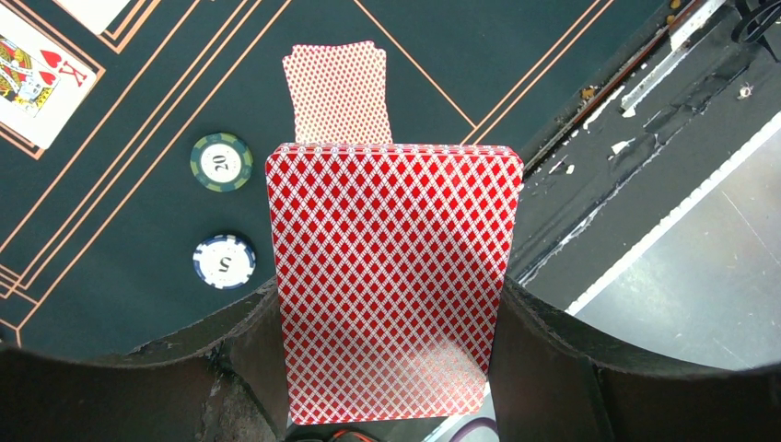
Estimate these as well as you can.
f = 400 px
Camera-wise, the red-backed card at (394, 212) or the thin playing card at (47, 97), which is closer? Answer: That would be the red-backed card.
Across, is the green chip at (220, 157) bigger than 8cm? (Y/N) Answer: N
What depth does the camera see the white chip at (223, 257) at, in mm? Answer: Somewhere near 286mm.
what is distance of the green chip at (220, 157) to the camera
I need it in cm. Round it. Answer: Approximately 27cm.
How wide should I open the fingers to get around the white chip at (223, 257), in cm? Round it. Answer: Somewhere near 4cm.
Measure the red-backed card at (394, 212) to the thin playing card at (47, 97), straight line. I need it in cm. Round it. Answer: 28cm or so.
